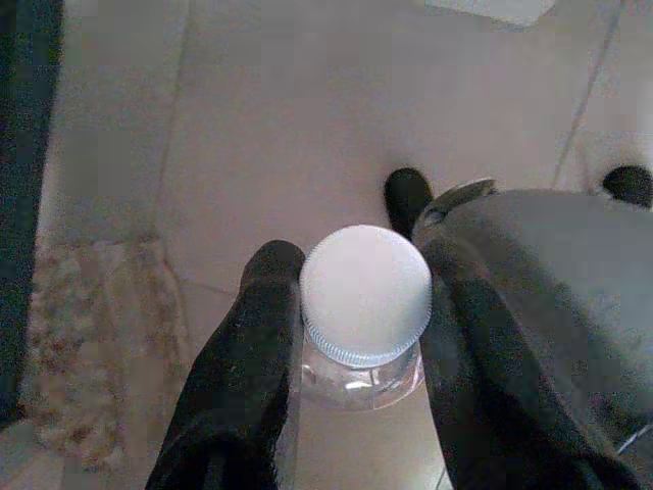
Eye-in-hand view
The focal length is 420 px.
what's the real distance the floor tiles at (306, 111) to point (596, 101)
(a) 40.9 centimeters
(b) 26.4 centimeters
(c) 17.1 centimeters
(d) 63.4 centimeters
(a)
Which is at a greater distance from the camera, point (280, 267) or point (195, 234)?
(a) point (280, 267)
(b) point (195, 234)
(b)
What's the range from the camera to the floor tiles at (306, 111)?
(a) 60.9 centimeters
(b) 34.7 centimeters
(a)
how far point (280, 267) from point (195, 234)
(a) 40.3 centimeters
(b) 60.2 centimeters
(b)
